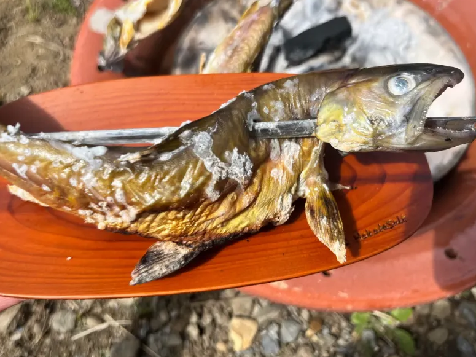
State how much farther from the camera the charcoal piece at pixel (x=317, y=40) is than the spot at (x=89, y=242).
10.7 centimeters
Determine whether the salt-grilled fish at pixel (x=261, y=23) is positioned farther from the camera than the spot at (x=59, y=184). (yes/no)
yes
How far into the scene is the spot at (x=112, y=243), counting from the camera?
27.9 centimeters
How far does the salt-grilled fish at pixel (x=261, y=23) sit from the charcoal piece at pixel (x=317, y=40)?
6.3 centimeters
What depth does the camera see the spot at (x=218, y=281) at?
26.1 centimeters
